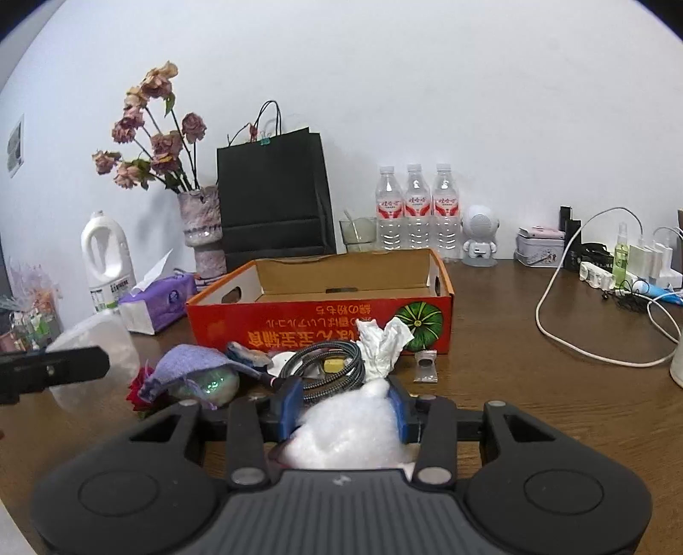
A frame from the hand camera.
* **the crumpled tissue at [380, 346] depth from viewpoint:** 29.0 cm.
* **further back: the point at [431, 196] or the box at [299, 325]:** The point at [431, 196].
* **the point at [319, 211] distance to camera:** 65.7 cm.
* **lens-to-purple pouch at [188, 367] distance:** 26.0 cm.
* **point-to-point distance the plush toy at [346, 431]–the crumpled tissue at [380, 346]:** 19.3 cm.
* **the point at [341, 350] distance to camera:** 33.4 cm.
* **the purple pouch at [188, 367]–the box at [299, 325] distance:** 13.8 cm.
